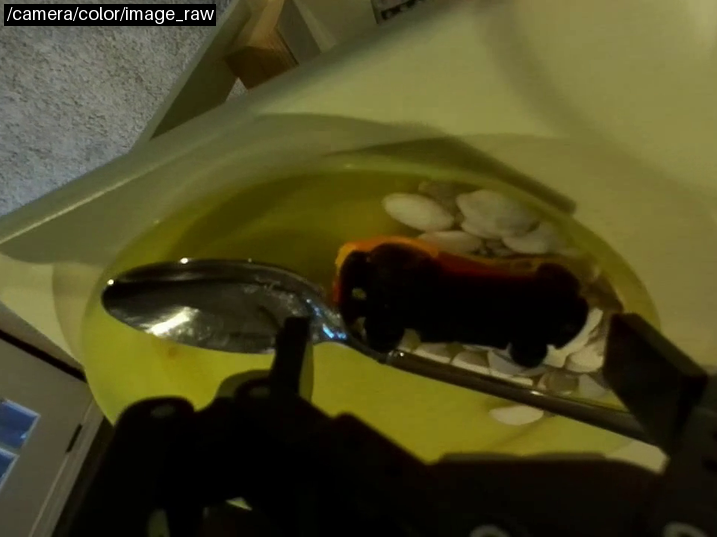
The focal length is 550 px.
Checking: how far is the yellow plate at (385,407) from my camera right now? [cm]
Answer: 21.7
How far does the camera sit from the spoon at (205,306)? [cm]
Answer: 16.1
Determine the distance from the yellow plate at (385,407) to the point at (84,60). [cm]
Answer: 140.1
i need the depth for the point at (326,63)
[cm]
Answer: 13.3
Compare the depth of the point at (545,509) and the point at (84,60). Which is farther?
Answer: point at (84,60)
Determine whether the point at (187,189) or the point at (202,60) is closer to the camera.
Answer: point at (187,189)
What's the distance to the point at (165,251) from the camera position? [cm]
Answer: 16.4
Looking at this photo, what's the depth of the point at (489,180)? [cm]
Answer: 14.6
